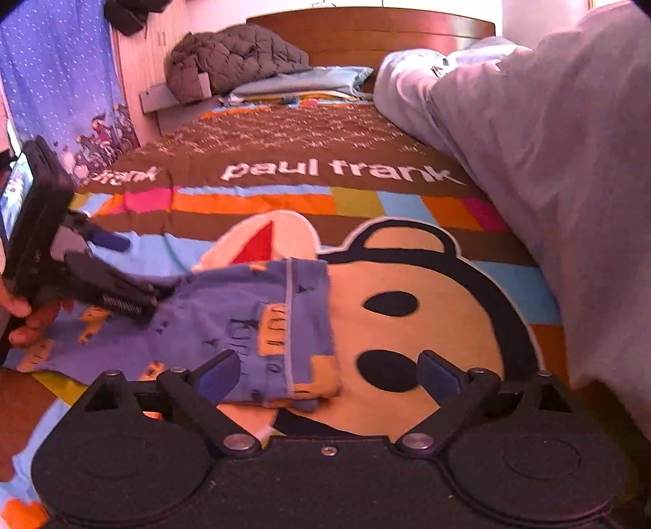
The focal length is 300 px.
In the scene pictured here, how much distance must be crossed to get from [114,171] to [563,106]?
808 millimetres

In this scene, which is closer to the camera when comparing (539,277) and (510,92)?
(510,92)

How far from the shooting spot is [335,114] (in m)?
0.866

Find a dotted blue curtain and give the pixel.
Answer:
(53, 81)

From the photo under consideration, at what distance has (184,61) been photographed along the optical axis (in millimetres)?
1060

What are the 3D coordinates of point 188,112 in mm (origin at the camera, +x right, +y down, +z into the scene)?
(-697, -830, 1220)

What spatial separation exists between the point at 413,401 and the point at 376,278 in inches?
4.85

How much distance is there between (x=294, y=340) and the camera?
20.7 cm

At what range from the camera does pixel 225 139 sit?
70.4cm

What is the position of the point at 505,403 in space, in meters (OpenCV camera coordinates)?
(0.052, 0.037, 0.075)

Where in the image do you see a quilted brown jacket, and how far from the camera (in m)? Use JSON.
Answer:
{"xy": [231, 56], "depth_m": 1.093}

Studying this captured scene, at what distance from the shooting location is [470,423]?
6.3 cm

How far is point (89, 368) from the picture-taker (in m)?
0.176

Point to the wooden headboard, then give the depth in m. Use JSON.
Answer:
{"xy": [366, 32], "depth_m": 1.251}

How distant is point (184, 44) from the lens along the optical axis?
1150mm

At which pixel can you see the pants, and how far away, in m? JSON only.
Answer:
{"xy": [243, 321], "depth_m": 0.220}

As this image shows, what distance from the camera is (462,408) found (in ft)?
0.220

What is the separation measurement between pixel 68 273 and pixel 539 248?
378 mm

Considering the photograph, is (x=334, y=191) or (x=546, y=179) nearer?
(x=546, y=179)

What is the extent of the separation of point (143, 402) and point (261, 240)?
264 millimetres
